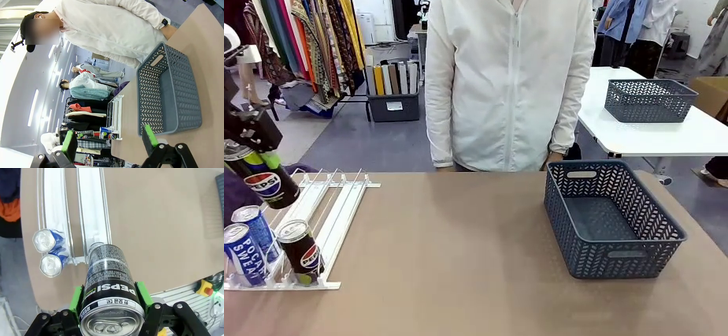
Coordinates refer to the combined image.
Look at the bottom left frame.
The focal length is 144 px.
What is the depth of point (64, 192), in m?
0.411
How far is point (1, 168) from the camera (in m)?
0.571
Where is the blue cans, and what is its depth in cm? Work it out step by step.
Location: (45, 240)
Edges: (48, 229), (48, 252)
Apparent size = 252 - 229 = 23 px
True size ≈ 4.8 cm
Depth = focal length * true size / apparent size = 144 * 4.8 / 23 = 30.1 cm
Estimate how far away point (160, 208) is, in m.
0.456
